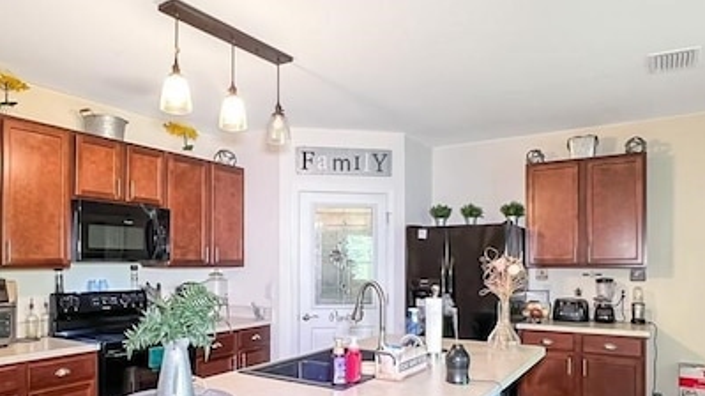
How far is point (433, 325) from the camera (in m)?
2.613
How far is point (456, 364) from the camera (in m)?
2.172
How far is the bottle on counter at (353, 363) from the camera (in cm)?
217.0
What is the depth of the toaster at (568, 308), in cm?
460.2
